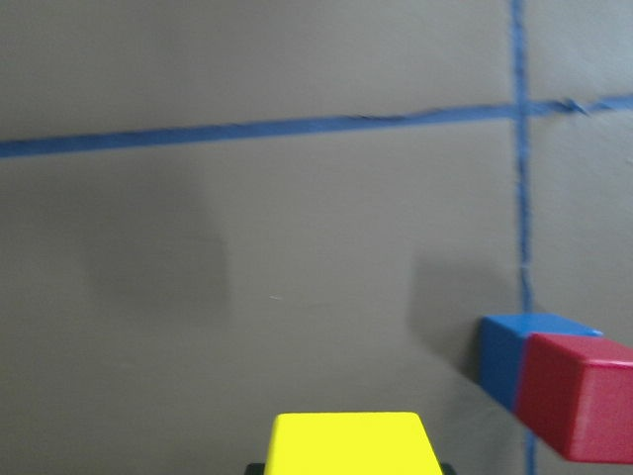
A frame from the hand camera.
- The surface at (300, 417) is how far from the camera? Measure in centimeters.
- 15.3 centimeters
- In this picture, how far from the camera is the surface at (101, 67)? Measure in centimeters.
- 26.8 centimeters
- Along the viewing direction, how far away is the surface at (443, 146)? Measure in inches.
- 11.7 inches
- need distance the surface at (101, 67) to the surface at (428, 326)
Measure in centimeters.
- 25.7 centimeters
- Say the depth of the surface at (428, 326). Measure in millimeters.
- 304 millimeters
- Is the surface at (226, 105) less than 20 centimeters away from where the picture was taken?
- no
